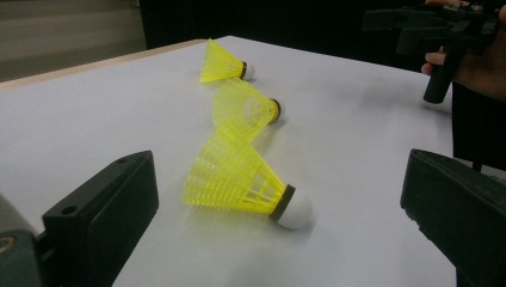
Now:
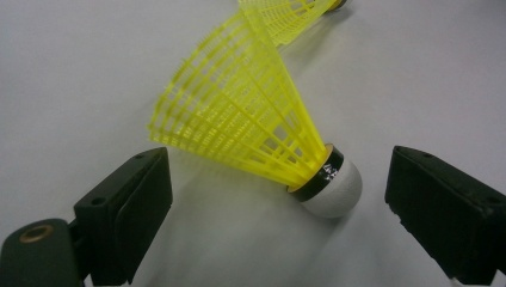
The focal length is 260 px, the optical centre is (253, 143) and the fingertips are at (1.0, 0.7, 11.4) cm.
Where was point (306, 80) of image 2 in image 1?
[267, 160]
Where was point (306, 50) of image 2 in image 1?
[263, 144]
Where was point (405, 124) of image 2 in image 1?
[333, 173]
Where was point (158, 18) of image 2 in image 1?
[164, 140]
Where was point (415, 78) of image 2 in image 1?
[334, 149]
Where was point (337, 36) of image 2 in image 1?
[280, 134]
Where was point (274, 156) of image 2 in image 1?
[254, 200]
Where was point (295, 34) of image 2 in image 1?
[253, 137]
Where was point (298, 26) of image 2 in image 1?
[254, 133]
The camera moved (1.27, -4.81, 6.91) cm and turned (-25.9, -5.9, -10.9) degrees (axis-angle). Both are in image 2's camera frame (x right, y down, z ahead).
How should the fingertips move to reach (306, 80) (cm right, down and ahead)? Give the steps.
Same point in image 1: (267, 160)
Lens distortion: small
Without the rotation = (267, 160) rotated by (25.9, 5.9, 10.9) degrees = (305, 43)
Disparity in y = 43 - 80 = -37 px
Pixels from centre = 43 - 143 = -100 px
Depth = (focal length * move down - pixels from centre * move ahead) / disparity = (260 * (-4.81) - (-100) * 6.91) / (-37) = (-1250.6 - (-691)) / (-37) = -559.6 / (-37) = 15.1 cm
Right of the camera = (x - centre x) * depth / focal length = (306 - 253) * 15.1 / 260 = 3.1 cm
Down from the camera = (y - centre y) * depth / focal length = (80 - 143) * 15.1 / 260 = -3.7 cm
Offset = (right, down, depth) - fingertips = (3.1, -3.7, 15.1) - (1.0, 0.7, 11.4) = (2.1, -4.4, 3.7) cm
Between the fingers? no
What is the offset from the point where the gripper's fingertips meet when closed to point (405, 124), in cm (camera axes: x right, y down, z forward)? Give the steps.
Same point in image 1: (333, 173)
Lens distortion: small
Without the rotation = (333, 173) rotated by (25.9, 5.9, 10.9) degrees = (371, 71)
Disparity in y = 71 - 124 = -53 px
Pixels from centre = 71 - 143 = -72 px
Depth = (focal length * move down - pixels from centre * move ahead) / disparity = (260 * (-4.81) - (-72) * 6.91) / (-53) = (-1250.6 - (-497.52)) / (-53) = -753.08 / (-53) = 14.2 cm
Right of the camera = (x - centre x) * depth / focal length = (405 - 253) * 14.2 / 260 = 8.3 cm
Down from the camera = (y - centre y) * depth / focal length = (124 - 143) * 14.2 / 260 = -1.0 cm
Offset = (right, down, depth) - fingertips = (8.3, -1.0, 14.2) - (1.0, 0.7, 11.4) = (7.3, -1.7, 2.8) cm
Between the fingers? no
